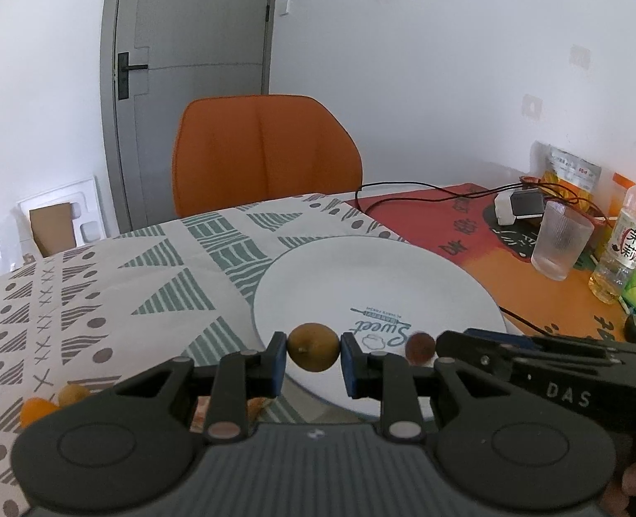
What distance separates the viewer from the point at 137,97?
1.130 metres

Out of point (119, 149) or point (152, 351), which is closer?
point (152, 351)

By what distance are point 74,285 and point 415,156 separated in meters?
0.941

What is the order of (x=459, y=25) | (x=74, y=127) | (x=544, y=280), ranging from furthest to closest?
1. (x=74, y=127)
2. (x=459, y=25)
3. (x=544, y=280)

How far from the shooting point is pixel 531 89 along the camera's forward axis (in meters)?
0.534

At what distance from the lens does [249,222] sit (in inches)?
16.02

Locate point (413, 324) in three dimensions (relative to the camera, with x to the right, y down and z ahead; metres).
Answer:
(0.085, 0.058, 0.262)

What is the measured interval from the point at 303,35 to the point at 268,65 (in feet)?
1.095

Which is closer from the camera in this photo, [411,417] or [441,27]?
[411,417]

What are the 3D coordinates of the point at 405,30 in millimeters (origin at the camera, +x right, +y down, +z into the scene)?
(279, -731, 759)

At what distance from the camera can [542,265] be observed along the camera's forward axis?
14.89 inches

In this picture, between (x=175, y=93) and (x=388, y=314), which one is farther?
(x=175, y=93)

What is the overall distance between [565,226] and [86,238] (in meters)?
1.776

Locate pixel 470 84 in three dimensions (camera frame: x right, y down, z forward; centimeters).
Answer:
(41.5, -47.7, 66.9)

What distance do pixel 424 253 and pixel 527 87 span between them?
62.9cm

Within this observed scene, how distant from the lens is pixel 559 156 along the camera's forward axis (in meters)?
0.516

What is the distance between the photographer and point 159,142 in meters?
1.309

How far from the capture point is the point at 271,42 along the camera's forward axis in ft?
4.439

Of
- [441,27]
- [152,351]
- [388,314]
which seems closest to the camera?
[152,351]

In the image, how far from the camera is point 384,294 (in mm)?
290

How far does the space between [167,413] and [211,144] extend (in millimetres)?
628

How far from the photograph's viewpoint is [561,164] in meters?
0.513

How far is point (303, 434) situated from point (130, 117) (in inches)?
62.23
